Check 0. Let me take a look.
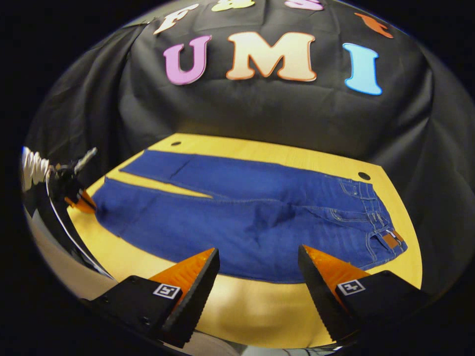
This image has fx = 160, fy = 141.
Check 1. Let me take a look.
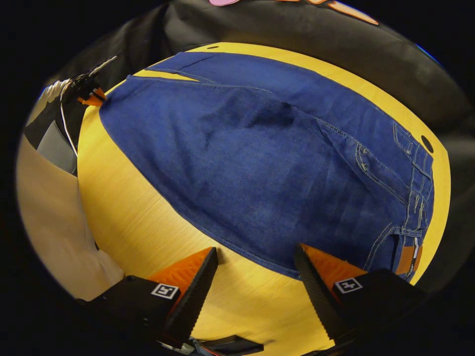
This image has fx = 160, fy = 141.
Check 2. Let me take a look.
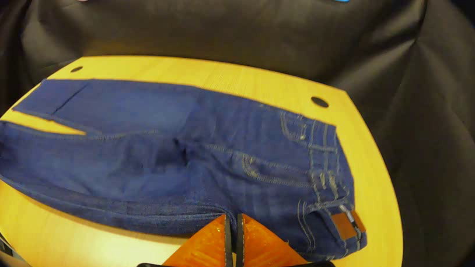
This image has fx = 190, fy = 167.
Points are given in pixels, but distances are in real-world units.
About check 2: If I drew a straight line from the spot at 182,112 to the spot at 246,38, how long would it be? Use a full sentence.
Between the spot at 182,112 and the spot at 246,38, the distance is 14.1 inches.

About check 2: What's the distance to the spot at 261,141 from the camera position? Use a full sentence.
The distance between the lens and the spot at 261,141 is 12.7 inches.

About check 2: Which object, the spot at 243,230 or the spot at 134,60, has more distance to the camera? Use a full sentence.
Of the spot at 243,230 and the spot at 134,60, the one with the larger depth is the spot at 134,60.

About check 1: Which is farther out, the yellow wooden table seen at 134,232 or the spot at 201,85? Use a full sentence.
Of the yellow wooden table seen at 134,232 and the spot at 201,85, the one farther from the camera is the spot at 201,85.

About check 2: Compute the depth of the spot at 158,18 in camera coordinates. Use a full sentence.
Seen from the camera, the spot at 158,18 lies at a depth of 17.7 inches.

